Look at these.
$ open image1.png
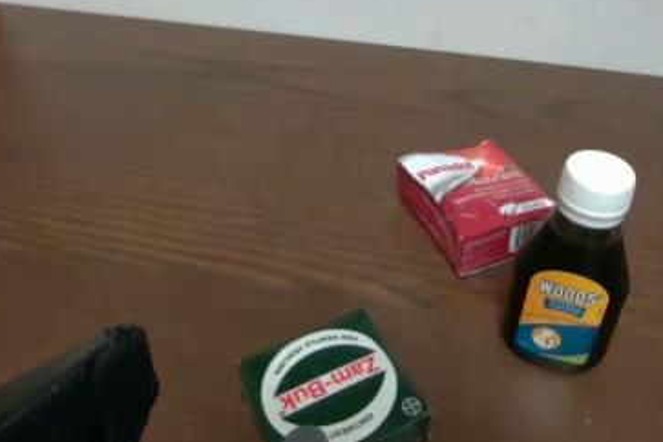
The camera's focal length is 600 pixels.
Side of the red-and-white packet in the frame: right.
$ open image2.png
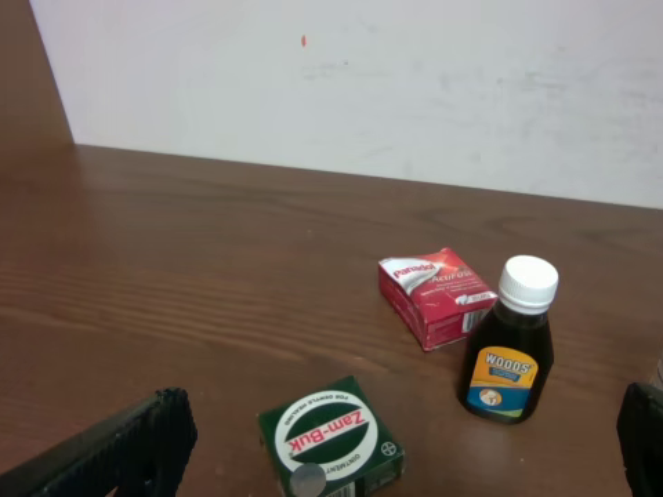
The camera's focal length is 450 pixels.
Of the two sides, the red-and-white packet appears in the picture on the right.
